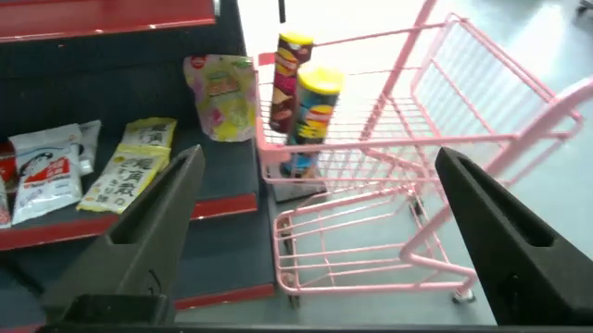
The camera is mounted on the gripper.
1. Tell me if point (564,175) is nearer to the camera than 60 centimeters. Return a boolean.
False
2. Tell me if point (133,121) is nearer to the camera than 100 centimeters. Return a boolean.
True
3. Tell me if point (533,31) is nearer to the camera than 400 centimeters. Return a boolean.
True
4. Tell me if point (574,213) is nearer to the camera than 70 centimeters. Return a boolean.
False
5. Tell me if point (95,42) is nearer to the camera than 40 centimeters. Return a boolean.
False
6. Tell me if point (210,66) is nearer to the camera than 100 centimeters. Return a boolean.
True
